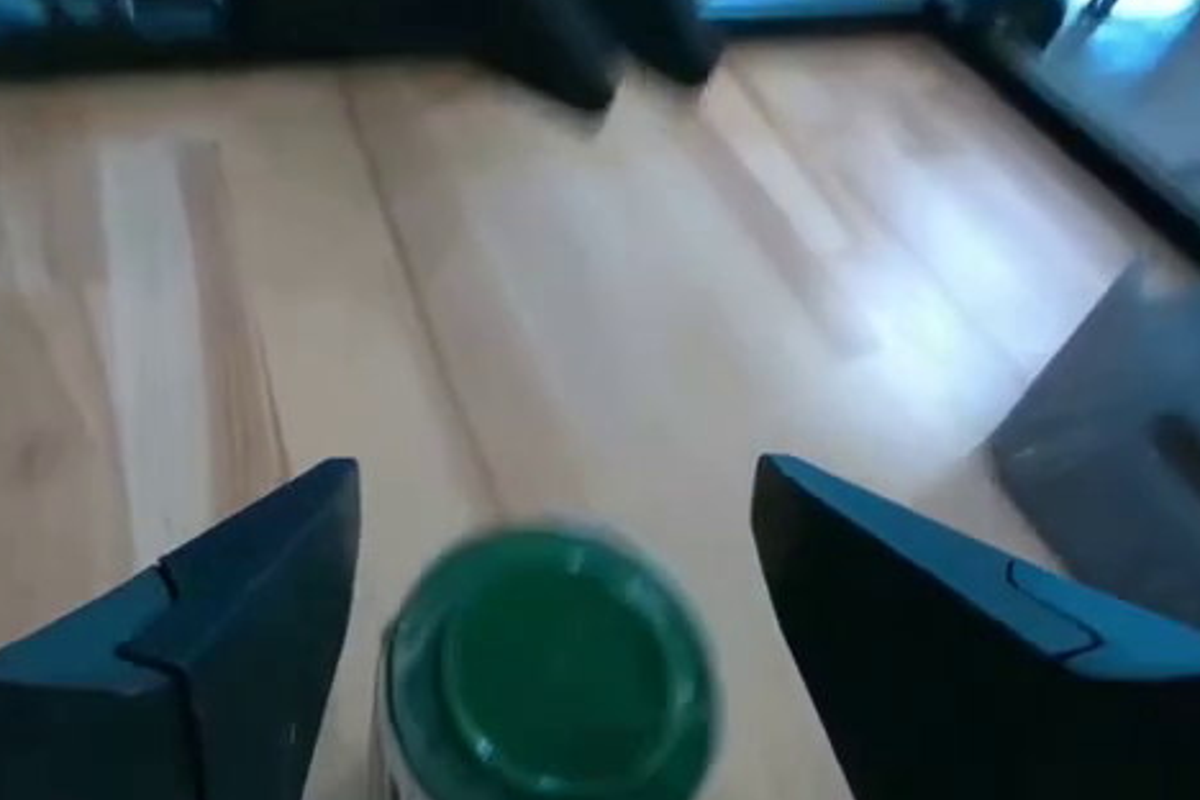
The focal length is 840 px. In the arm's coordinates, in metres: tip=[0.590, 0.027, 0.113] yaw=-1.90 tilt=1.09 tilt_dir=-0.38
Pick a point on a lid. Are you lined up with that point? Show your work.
Lid: at (552, 657)
Spot straight below the gripper: (562, 552)
Offset right in the image ≈ -0.002 m
Offset up in the image ≈ -0.015 m
Image right, in the arm's axes = (cos(yaw), sin(yaw)) = (cos(-1.90), sin(-1.90)) = (-0.323, -0.946)
Image up, in the arm's axes = (-sin(yaw), cos(yaw)) = (0.946, -0.323)
Move = offset right × image right + offset up × image up = -0.002 × (-0.323, -0.946) + (-0.015) × (0.946, -0.323) = (-0.014, 0.007) m
Target = tip + move = (0.590, 0.027) + (-0.014, 0.007) = (0.576, 0.034) m
Length of the move = √((-0.014)² + 0.007²) = 0.016 m
Lined up (within 0.02 m)? 0.016 < 0.02, so yes
